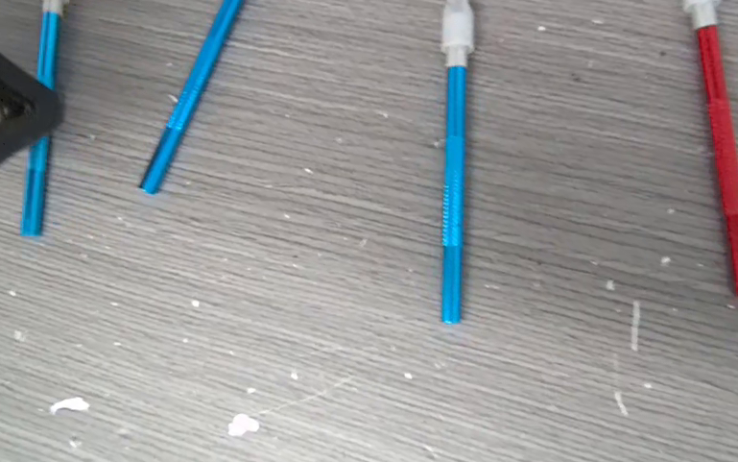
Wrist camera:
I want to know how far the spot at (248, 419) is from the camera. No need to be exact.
The depth is 10 inches.
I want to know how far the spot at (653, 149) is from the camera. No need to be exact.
The depth is 10 inches.
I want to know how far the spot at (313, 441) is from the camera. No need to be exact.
The depth is 10 inches.
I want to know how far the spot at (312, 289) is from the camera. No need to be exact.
The depth is 10 inches.
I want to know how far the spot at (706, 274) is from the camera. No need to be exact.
The depth is 9 inches.
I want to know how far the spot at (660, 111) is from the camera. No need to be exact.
The depth is 10 inches.
